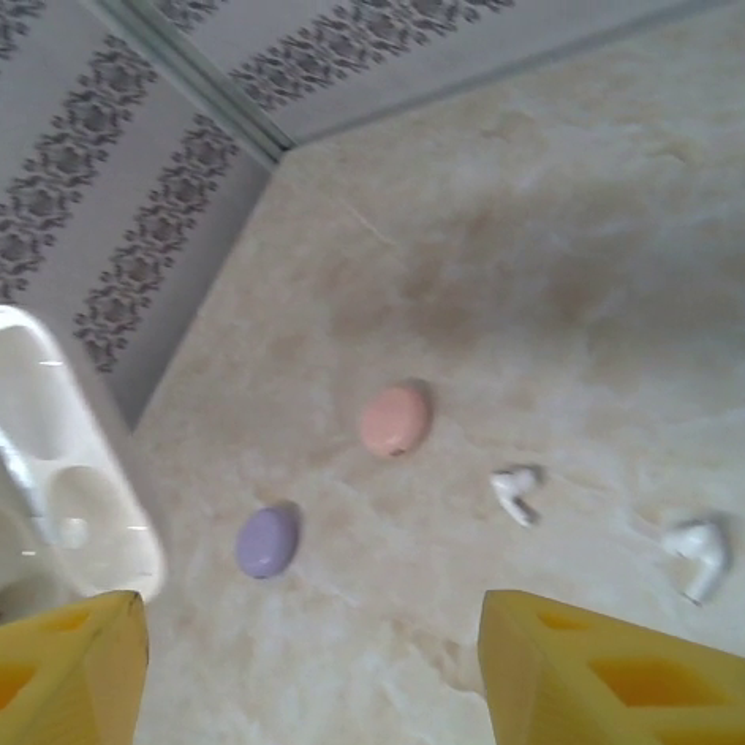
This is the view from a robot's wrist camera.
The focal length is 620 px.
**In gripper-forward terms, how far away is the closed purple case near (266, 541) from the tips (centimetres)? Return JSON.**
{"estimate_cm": 27.0}

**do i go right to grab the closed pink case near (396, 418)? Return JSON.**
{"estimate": true}

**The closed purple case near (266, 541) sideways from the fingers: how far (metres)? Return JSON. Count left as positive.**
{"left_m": 0.030}

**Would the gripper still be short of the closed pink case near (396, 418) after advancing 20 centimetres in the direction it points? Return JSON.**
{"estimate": true}

